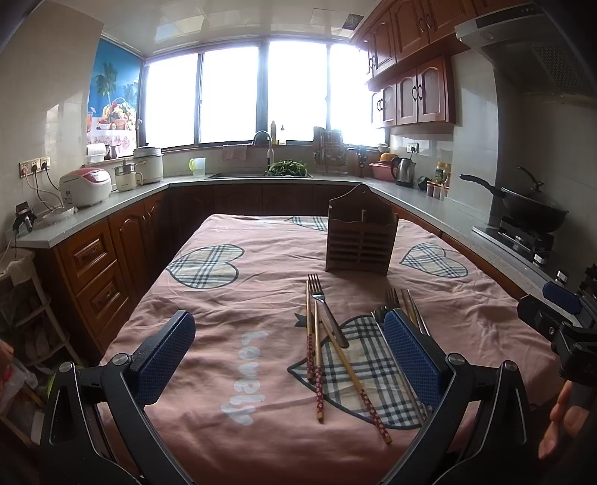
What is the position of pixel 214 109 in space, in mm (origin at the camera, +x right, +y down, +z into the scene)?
(-744, -1391, 1987)

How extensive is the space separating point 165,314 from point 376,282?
0.407 meters

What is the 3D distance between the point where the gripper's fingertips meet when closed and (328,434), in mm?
161

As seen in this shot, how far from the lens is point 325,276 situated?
472 millimetres

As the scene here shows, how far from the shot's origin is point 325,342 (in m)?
0.305

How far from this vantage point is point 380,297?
0.399 m

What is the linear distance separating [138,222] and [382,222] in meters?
1.293

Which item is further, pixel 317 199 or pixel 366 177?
pixel 366 177

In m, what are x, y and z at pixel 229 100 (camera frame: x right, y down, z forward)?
(-0.590, -1.467, 1.962)

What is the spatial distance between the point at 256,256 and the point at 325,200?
3.809 feet

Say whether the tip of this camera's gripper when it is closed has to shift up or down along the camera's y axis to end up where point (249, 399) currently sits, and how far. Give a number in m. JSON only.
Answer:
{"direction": "down", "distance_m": 0.135}

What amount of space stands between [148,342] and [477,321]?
46.3 centimetres

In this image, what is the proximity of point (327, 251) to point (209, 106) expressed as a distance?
7.406ft

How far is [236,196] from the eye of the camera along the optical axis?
5.165 ft

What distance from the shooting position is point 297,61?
181.8 cm

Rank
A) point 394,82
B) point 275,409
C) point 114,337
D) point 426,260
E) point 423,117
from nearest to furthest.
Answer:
point 275,409 → point 426,260 → point 114,337 → point 423,117 → point 394,82

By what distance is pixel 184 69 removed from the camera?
1.753 m

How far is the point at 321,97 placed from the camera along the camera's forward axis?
6.501ft

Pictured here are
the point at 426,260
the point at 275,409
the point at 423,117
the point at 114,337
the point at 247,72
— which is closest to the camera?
the point at 275,409

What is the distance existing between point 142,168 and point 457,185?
82.00 inches

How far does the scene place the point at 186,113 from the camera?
77.30 inches

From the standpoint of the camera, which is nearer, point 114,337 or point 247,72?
point 114,337

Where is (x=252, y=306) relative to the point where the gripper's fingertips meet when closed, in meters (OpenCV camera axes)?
(-0.057, 0.066, 0.237)

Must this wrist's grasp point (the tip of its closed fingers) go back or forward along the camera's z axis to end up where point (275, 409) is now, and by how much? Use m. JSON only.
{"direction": "forward", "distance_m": 0.067}

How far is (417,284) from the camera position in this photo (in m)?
0.434

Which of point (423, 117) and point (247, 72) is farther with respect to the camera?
point (247, 72)

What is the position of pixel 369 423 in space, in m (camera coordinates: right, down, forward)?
(0.086, 0.187, 0.176)
